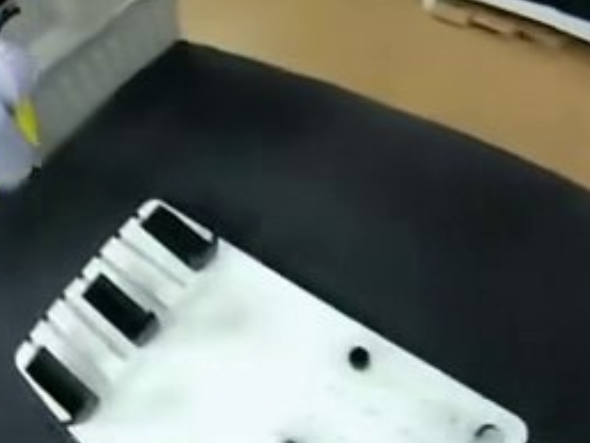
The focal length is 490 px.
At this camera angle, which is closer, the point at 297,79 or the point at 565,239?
the point at 565,239

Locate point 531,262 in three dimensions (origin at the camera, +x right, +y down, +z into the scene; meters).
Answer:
(0.151, 0.023, 0.286)

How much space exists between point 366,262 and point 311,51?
1.578 m

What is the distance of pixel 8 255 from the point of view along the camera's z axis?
366mm

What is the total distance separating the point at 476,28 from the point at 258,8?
929mm

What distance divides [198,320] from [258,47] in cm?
169.3

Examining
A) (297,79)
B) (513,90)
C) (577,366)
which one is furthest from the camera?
(513,90)

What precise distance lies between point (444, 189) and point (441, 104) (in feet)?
4.093

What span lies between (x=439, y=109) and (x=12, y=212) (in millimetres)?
1320

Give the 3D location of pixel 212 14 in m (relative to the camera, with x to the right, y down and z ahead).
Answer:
(-0.399, -0.943, 2.055)

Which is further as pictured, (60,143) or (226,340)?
(60,143)

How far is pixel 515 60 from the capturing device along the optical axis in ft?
5.219

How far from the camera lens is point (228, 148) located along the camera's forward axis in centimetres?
39.0

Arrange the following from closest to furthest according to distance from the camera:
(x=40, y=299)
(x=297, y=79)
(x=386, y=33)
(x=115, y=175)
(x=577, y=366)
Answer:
(x=577, y=366) → (x=40, y=299) → (x=115, y=175) → (x=297, y=79) → (x=386, y=33)

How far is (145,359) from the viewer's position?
28.1 cm

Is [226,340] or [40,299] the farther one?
[40,299]

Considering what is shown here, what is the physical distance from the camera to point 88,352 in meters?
0.291

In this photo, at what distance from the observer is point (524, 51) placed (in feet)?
5.330

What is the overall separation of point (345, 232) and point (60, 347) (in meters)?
0.209

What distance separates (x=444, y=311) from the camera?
0.906ft

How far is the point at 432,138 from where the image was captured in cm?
36.4

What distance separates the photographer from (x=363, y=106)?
397mm

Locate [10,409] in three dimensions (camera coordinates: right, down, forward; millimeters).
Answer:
(-207, 118, 282)
